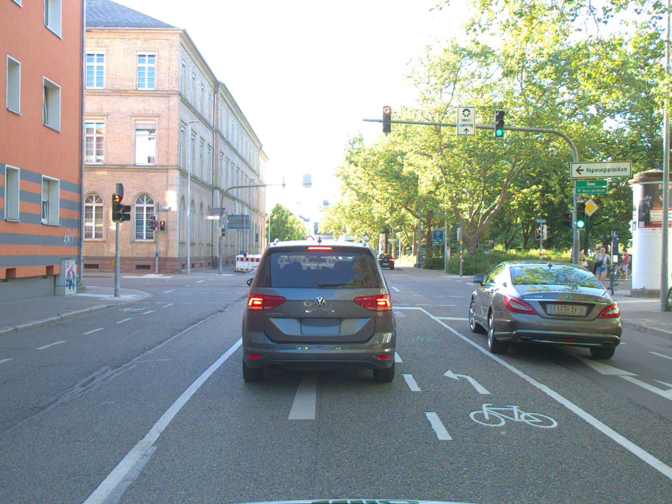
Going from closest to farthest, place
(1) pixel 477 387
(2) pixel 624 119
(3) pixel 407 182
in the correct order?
1. (1) pixel 477 387
2. (2) pixel 624 119
3. (3) pixel 407 182

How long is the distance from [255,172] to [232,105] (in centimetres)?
2013

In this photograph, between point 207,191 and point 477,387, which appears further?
point 207,191

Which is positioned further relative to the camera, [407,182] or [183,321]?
[407,182]

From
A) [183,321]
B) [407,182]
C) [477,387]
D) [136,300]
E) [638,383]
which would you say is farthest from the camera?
[407,182]

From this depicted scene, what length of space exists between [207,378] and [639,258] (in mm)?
19914

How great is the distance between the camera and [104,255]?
130 feet

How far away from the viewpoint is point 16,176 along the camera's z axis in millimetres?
18156

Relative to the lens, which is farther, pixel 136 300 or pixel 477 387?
pixel 136 300

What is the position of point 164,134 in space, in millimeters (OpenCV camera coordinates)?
(-10060, -6582, 39611)

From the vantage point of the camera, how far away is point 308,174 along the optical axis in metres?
43.3

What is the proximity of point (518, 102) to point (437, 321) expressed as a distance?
40086mm

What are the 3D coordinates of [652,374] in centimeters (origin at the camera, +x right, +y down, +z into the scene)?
(422, 156, 909)

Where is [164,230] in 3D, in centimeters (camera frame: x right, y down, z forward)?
(-1000, -119, 3936)

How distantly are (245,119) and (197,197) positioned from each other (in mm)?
21790

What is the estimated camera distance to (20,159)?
59.6ft

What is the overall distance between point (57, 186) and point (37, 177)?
5.70ft

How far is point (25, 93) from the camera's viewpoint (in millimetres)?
18443

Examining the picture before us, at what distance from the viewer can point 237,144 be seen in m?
64.3

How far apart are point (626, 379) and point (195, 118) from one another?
129 ft

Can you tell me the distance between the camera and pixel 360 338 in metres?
7.30

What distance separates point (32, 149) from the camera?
18839 mm

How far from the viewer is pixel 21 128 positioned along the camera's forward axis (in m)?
18.2
